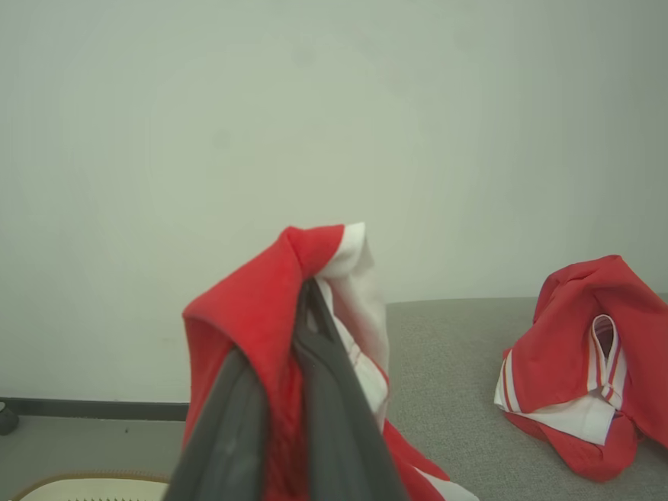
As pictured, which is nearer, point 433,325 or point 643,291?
point 643,291

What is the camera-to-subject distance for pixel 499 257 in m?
0.705

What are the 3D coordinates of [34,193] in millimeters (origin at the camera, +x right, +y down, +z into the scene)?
(-584, -114, 687)

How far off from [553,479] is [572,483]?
0.013 meters

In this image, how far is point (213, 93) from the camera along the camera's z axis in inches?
24.66

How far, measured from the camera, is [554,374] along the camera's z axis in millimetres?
345

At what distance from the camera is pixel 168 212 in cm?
69.6

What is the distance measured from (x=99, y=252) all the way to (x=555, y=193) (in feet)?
2.814

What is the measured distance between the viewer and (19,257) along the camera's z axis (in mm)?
728

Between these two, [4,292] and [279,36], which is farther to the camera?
[4,292]

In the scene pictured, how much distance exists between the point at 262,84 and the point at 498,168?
416 mm

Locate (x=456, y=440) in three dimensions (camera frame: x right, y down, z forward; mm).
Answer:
(119, 184, 361)

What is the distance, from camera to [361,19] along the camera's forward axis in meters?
0.591

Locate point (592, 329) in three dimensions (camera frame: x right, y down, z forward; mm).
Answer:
(233, 71, 350)

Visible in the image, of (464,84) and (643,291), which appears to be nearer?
(643,291)

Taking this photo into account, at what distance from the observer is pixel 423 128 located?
2.107 ft

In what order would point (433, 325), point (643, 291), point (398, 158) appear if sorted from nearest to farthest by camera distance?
point (643, 291), point (433, 325), point (398, 158)

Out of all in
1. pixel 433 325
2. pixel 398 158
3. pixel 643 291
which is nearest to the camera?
pixel 643 291

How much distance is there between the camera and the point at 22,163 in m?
0.667

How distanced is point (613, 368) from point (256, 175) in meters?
0.563

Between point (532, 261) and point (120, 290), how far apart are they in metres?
0.811

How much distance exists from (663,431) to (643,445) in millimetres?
36

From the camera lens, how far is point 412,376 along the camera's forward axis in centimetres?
46.1
